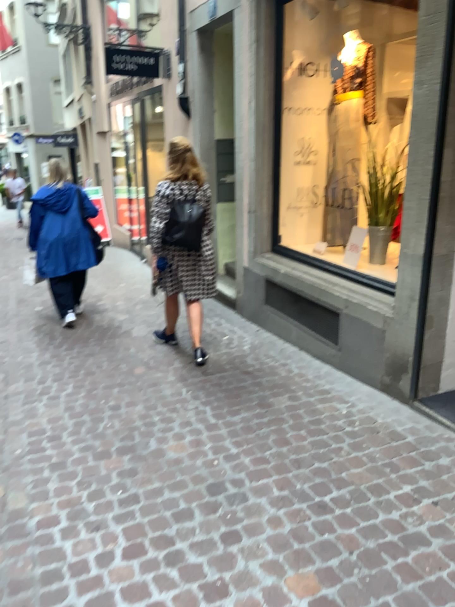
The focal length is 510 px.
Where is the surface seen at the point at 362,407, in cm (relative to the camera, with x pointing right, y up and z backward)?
(78, -64, -292)

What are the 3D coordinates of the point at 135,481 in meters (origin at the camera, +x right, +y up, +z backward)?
(-0.42, -0.85, -2.34)

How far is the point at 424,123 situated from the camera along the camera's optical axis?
251 cm

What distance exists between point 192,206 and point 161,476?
6.16 feet

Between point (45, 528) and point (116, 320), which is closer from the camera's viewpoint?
point (45, 528)

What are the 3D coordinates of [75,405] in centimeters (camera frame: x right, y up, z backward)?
(-94, -67, -316)

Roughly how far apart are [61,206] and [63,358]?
5.02 ft

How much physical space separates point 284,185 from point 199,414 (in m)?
2.44

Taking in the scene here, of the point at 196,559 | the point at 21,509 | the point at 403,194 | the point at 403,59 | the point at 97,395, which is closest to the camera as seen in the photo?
the point at 196,559

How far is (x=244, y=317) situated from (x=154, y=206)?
63.3 inches

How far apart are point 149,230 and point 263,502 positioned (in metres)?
2.11

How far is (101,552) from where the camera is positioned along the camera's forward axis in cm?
191

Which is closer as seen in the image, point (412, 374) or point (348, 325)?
point (412, 374)

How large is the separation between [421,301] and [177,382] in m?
1.67

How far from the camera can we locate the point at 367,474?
7.53ft

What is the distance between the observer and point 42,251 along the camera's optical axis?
4758 mm

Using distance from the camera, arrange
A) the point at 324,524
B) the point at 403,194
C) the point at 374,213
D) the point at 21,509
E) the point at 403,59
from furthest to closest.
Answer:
1. the point at 403,59
2. the point at 374,213
3. the point at 403,194
4. the point at 21,509
5. the point at 324,524

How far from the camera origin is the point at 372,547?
1856mm

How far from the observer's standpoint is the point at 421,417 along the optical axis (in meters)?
2.77

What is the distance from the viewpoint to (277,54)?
4.17 metres

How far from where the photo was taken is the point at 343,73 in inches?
151

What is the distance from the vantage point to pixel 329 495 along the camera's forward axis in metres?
2.16

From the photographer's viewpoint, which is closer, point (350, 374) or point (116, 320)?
point (350, 374)
